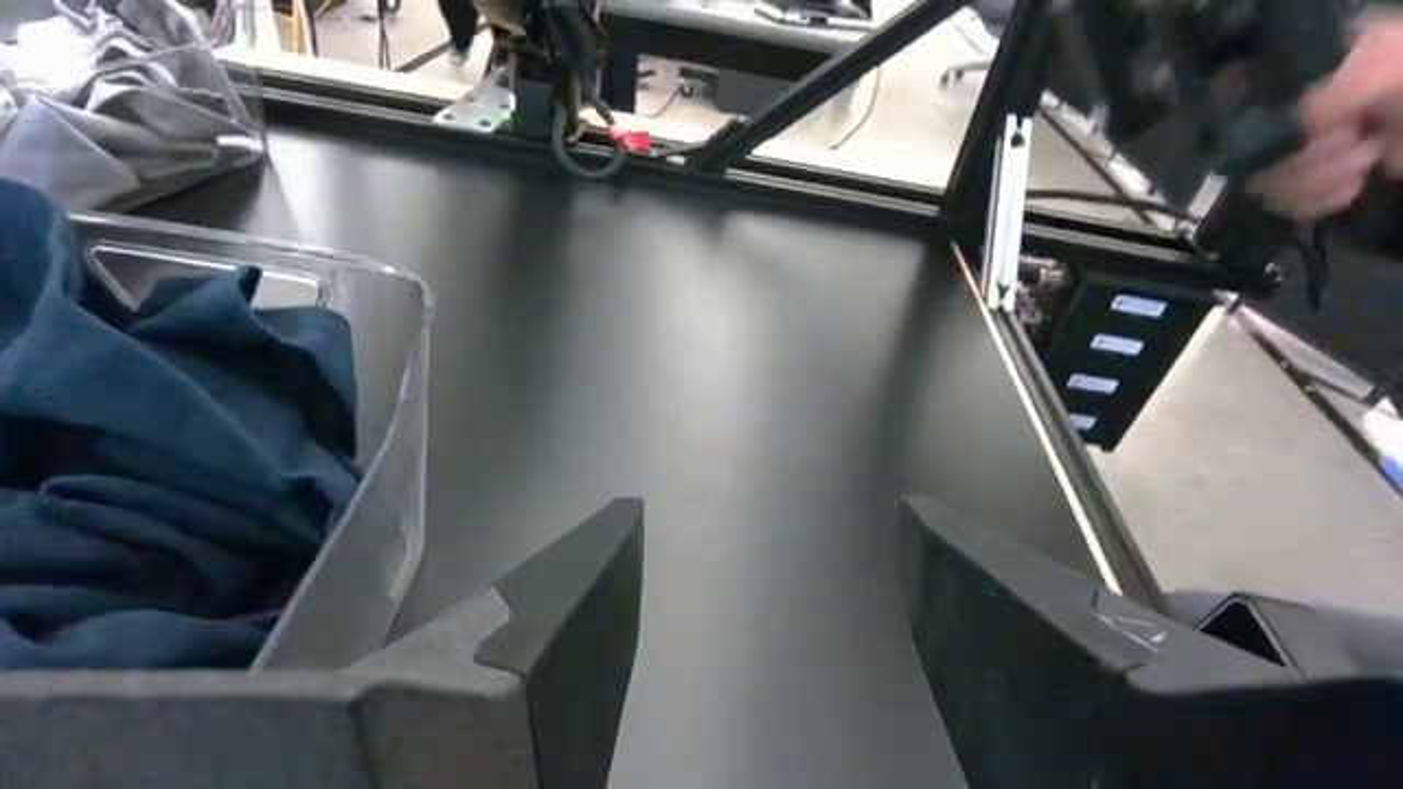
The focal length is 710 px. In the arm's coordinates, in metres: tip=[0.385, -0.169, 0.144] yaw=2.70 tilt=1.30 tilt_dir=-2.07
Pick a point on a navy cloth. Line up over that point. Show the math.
Navy cloth: pixel (152, 483)
Going straight down, the gripper lands: below the image
Error right in the image: about -0.138 m
Error up in the image: about 0.052 m
Image right, in the arm's axes = (cos(yaw), sin(yaw)) = (cos(2.70), sin(2.70)) = (-0.904, 0.427)
Image up, in the arm's axes = (-sin(yaw), cos(yaw)) = (-0.427, -0.904)
Move = error right * image right + error up * image up = -0.138 * (-0.904, 0.427) + 0.052 * (-0.427, -0.904) = (0.103, -0.106) m
Target = tip + move = (0.385, -0.169) + (0.103, -0.106) = (0.488, -0.275) m
Length of the move = sqrt(0.103^2 + (-0.106)^2) = 0.148 m
Lined up already (within 0.02 m)? 0.148 >= 0.02, so no
